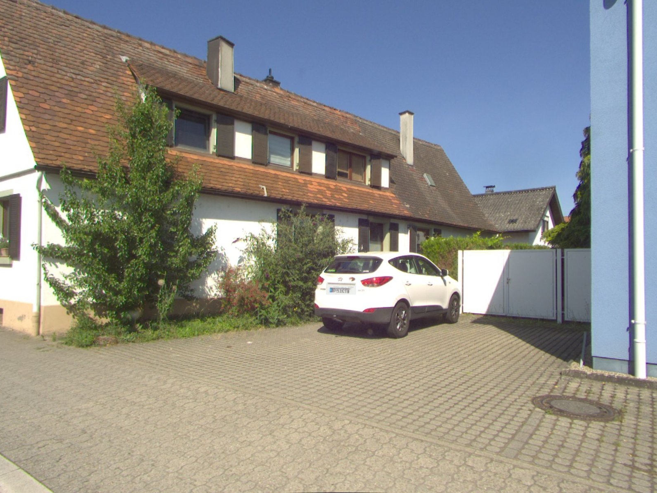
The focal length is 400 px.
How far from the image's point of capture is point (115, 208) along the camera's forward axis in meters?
7.43

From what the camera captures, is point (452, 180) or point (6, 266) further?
point (452, 180)

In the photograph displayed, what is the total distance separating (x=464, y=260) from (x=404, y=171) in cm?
651

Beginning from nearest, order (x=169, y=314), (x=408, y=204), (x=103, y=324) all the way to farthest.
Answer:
(x=103, y=324) → (x=169, y=314) → (x=408, y=204)

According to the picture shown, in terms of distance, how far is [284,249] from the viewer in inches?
434

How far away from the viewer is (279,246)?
10.8 metres

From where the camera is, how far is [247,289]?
924 cm

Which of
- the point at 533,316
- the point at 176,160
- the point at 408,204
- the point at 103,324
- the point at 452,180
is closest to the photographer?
the point at 103,324

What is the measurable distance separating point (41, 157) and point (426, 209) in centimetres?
1289

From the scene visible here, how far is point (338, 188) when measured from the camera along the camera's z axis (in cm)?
1352

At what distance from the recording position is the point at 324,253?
34.8 ft

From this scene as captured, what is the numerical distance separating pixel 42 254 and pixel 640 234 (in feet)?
32.3

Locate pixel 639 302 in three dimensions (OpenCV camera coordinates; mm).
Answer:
(3803, 656, 4830)

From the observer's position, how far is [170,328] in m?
7.97

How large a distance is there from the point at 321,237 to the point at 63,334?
5826mm

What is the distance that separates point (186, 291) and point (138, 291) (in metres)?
1.45

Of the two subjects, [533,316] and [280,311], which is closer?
[280,311]

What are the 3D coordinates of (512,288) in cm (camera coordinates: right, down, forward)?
(512, 113, 1110)

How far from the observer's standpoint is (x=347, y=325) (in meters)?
9.33

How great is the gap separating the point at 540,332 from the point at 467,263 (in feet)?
11.6

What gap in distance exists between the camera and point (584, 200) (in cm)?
1312

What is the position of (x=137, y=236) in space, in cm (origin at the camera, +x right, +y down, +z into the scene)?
(-365, -19, 782)

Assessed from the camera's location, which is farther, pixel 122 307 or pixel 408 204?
pixel 408 204
